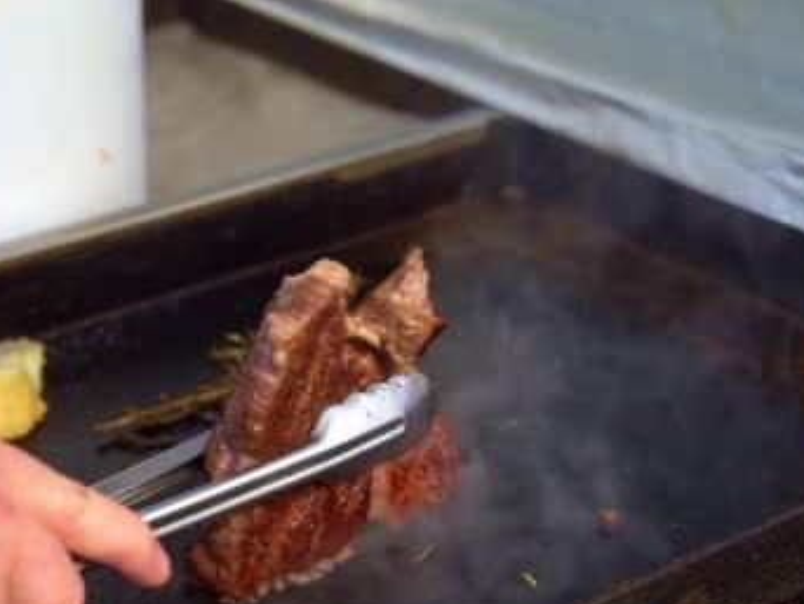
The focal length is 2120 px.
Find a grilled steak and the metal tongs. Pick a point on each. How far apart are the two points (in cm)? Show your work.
Grilled steak: at (287, 417), depth ≈ 85.2 cm
Metal tongs: at (316, 459), depth ≈ 79.7 cm
Offset in the image plane ≈ 1.9 cm
Depth offset = 85.2 − 79.7 = 5.5 cm
Distance = √(offset in the image plane² + depth offset²) = √(1.9² + 5.5²) = 5.8 cm
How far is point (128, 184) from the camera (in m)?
1.107
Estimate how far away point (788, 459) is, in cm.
96.8
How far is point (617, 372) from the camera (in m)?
1.040
